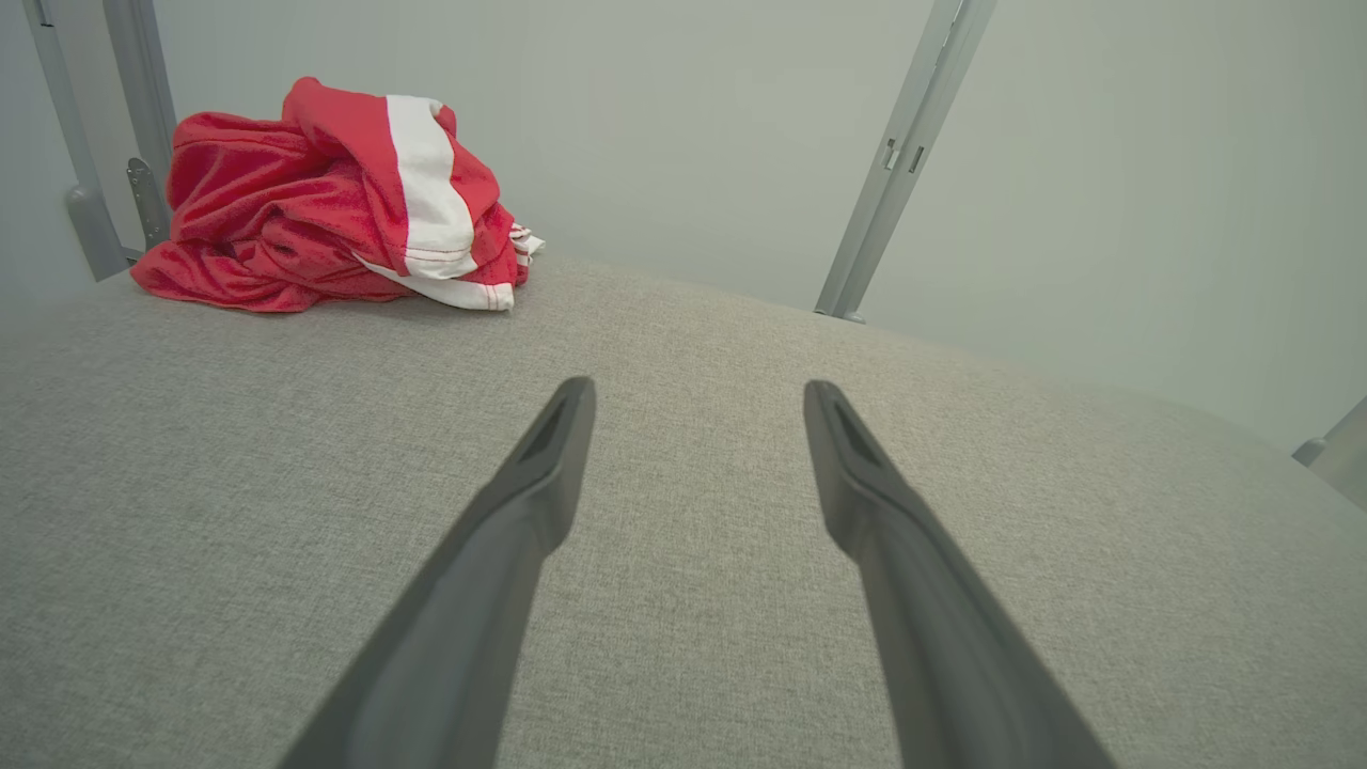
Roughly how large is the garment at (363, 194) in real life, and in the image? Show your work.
Real size ≈ 20.8 cm
Endpoints: (167, 194), (498, 194)
Size in the image = 498 - 167 = 331 px
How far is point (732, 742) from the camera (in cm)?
17.9
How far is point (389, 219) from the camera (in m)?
0.300
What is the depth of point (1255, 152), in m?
0.674
